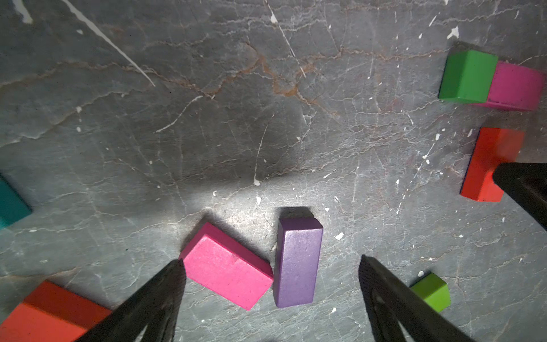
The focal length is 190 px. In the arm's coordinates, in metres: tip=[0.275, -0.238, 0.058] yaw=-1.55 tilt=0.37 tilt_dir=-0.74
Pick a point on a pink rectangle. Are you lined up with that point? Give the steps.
Pink rectangle: at (221, 264)
Going straight down, the gripper lands at: (256, 226)
Gap right in the image ≈ -0.025 m
Gap up in the image ≈ -0.013 m
Image right, in the arm's axes = (cos(yaw), sin(yaw)) = (cos(-1.55), sin(-1.55)) = (0.021, -1.000)
Image up, in the arm's axes = (-sin(yaw), cos(yaw)) = (1.000, 0.021)
Move = gap right · image right + gap up · image up = -0.025 · (0.021, -1.000) + (-0.013) · (1.000, 0.021) = (-0.014, 0.025) m
Goal = tip + move = (0.275, -0.238) + (-0.014, 0.025) = (0.261, -0.213) m
Distance to move = √((-0.014)² + 0.025²) = 0.029 m
Lined up (within 0.02 m)? 0.029 ≥ 0.02, so no
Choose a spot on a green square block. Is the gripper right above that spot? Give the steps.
Green square block: at (470, 69)
Going straight down, the gripper lands at: (256, 226)
Gap right in the image ≈ 0.147 m
Gap up in the image ≈ 0.102 m
Image right, in the arm's axes = (cos(yaw), sin(yaw)) = (cos(-1.55), sin(-1.55)) = (0.021, -1.000)
Image up, in the arm's axes = (-sin(yaw), cos(yaw)) = (1.000, 0.021)
Move = gap right · image right + gap up · image up = 0.147 · (0.021, -1.000) + 0.102 · (1.000, 0.021) = (0.105, -0.145) m
Goal = tip + move = (0.275, -0.238) + (0.105, -0.145) = (0.380, -0.383) m
Distance to move = √(0.105² + (-0.145)²) = 0.179 m
Lined up (within 0.02 m)? 0.179 ≥ 0.02, so no
